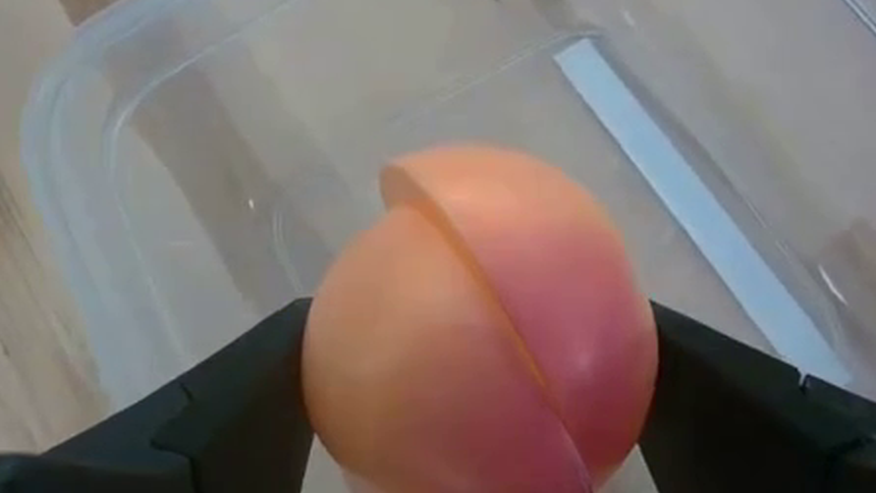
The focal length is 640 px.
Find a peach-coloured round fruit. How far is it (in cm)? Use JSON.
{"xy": [480, 340], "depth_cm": 7.8}
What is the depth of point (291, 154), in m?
0.193
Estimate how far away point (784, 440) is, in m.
0.065
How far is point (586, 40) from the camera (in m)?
0.191
